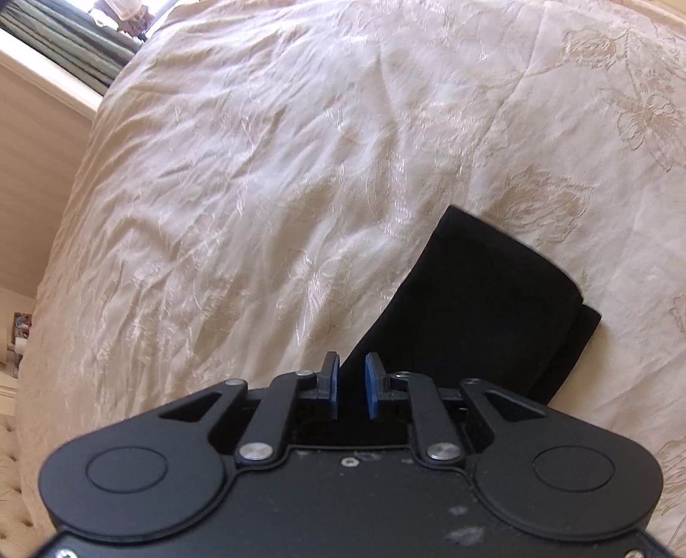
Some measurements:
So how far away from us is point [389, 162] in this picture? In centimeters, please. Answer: 23.1 centimeters
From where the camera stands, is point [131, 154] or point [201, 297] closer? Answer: point [201, 297]
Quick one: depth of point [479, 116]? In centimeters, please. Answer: 20.4 centimeters
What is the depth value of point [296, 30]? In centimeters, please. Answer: 39.0 centimeters
